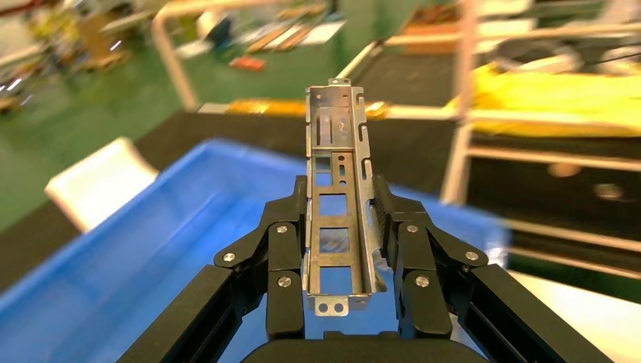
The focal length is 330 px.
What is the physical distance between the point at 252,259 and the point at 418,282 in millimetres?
55

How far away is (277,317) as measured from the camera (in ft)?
0.29

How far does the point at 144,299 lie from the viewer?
348 mm

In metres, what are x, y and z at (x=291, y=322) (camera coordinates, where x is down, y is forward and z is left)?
(0.036, 0.086, 0.008)

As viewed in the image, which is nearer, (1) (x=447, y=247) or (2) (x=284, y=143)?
(1) (x=447, y=247)

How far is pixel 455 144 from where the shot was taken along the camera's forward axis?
518mm

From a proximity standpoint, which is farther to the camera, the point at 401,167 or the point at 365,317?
the point at 401,167

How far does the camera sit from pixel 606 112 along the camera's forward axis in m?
0.76

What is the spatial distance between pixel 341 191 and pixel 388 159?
359 mm

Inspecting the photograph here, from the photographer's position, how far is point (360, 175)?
16.9cm

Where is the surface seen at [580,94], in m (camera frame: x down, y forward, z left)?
(-0.227, 0.813, -0.648)

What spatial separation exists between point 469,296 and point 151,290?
350 mm

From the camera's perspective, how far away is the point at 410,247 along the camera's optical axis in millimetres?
112

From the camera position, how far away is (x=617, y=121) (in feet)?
2.45

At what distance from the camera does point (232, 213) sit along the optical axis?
1.434ft

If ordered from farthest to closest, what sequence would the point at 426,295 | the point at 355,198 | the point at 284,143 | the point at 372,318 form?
the point at 284,143 > the point at 372,318 > the point at 355,198 > the point at 426,295

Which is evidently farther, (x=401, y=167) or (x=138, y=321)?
(x=401, y=167)

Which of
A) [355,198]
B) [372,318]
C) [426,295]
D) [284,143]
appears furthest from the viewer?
[284,143]

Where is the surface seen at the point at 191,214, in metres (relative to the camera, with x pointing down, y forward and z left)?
(0.038, 0.437, 0.172)

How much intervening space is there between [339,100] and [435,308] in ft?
0.47

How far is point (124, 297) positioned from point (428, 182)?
399mm

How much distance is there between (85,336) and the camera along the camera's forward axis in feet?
1.06

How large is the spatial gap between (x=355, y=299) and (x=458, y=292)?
0.143 feet
